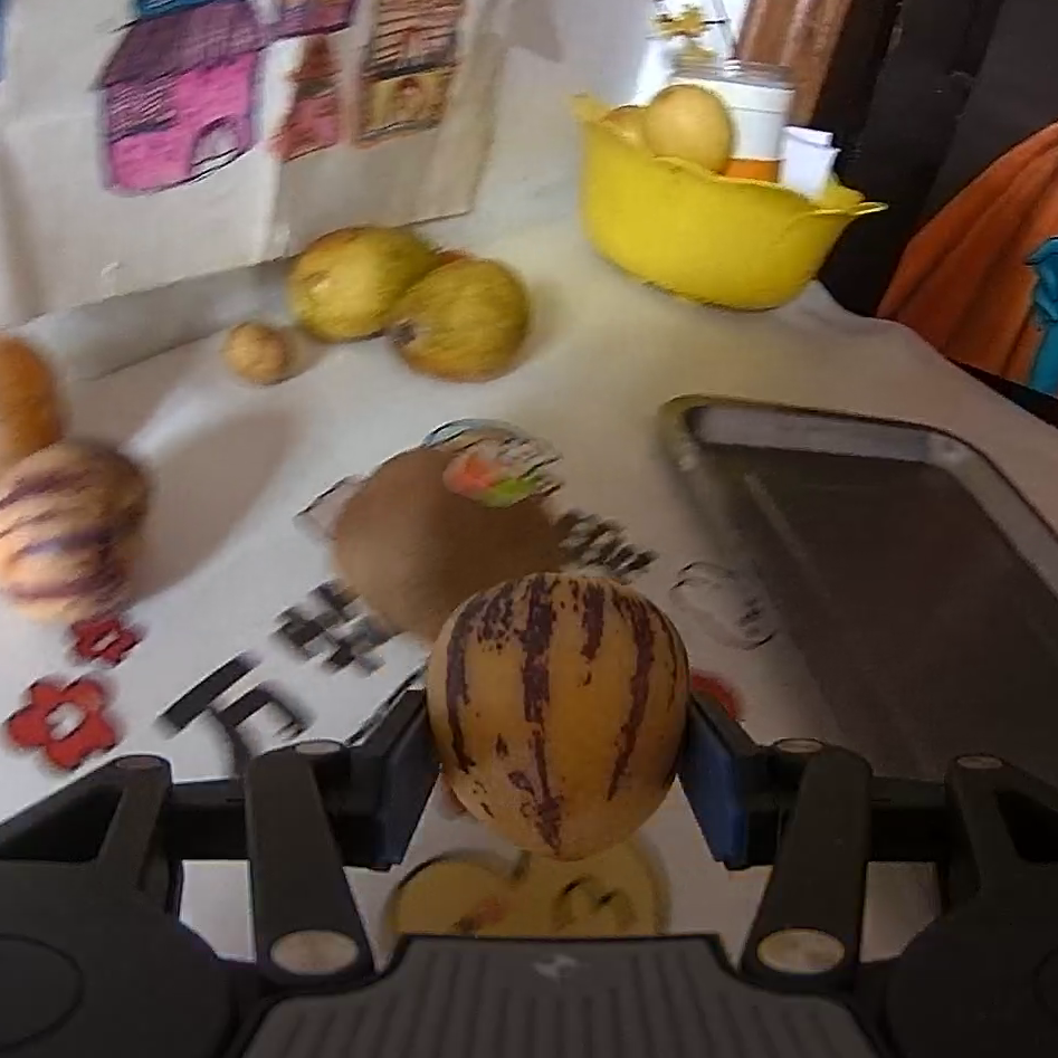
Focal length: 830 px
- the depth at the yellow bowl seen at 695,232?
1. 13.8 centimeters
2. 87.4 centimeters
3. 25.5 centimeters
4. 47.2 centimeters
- 4
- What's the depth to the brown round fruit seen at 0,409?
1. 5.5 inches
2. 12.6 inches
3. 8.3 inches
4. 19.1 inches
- 3
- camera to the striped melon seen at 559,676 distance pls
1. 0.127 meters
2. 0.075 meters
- 1
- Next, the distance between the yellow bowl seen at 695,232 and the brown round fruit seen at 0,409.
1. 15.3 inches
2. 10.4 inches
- 1
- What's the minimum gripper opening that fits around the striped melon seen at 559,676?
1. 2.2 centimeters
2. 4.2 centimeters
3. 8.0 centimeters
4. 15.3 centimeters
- 2
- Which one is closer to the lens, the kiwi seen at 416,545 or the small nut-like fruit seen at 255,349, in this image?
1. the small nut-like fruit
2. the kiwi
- 2
